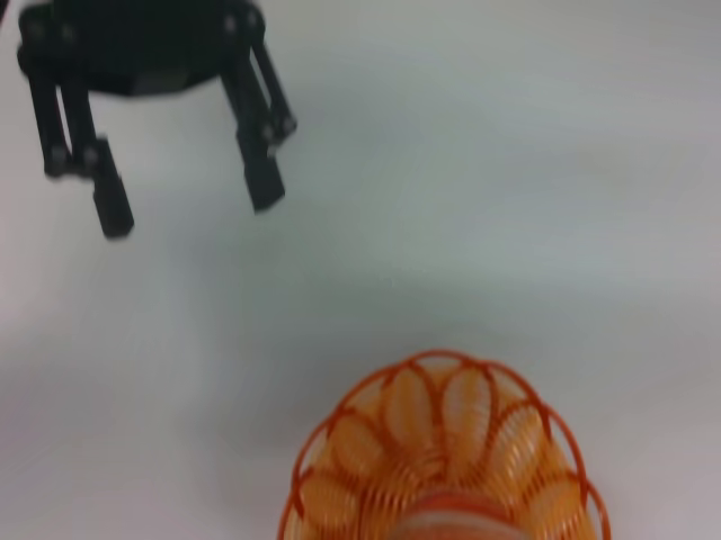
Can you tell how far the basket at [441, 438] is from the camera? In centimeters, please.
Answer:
32.2 cm
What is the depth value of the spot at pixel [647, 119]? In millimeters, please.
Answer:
468 mm
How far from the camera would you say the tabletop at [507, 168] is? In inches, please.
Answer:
17.3 in
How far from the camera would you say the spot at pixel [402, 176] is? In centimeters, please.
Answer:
43.0 cm
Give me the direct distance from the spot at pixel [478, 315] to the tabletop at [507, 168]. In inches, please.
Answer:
4.4 in
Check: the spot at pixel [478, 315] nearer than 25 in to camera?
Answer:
yep
